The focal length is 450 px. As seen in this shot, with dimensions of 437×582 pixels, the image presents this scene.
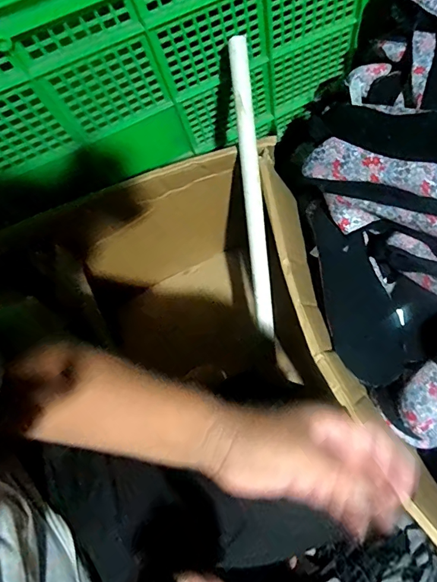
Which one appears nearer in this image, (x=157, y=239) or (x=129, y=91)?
(x=129, y=91)

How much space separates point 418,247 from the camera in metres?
0.56

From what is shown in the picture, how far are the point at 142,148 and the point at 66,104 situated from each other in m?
0.13

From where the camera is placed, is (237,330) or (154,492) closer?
(154,492)

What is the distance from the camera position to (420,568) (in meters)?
0.63

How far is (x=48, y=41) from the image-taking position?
47.2 centimetres

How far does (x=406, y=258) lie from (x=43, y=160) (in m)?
0.51

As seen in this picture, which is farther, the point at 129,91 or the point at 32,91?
the point at 129,91

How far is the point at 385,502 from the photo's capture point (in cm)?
36.0

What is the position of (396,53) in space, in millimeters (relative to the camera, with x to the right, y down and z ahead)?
(249, -336, 560)

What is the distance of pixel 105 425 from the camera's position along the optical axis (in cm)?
37.4

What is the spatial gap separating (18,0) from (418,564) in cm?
82.0

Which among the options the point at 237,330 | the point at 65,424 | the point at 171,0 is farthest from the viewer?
the point at 237,330

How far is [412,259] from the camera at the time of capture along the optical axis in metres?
0.55

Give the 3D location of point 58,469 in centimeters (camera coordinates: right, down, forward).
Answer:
(-12.9, 14.2, 41.3)

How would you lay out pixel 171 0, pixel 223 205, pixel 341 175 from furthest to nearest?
pixel 223 205 > pixel 341 175 > pixel 171 0

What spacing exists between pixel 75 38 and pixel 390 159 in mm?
386

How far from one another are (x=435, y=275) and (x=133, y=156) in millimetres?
466

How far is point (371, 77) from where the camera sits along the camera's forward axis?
59.5 cm

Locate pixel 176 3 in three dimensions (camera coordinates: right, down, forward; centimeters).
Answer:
(-4.9, -33.6, 48.2)

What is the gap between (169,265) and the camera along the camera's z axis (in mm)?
816

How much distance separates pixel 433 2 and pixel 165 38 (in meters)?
0.33

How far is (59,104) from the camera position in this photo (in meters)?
0.56
